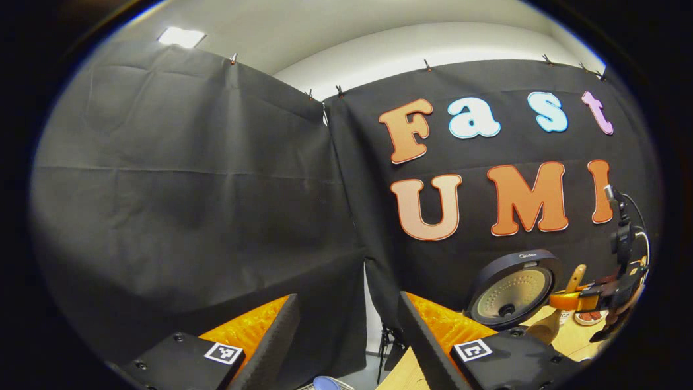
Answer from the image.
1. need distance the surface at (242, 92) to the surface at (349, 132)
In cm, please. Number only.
68.1
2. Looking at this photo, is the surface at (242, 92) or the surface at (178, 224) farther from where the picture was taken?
surface at (242, 92)
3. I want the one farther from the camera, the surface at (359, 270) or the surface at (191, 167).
surface at (359, 270)
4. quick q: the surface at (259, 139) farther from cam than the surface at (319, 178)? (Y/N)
N
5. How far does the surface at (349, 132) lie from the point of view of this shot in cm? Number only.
120.0
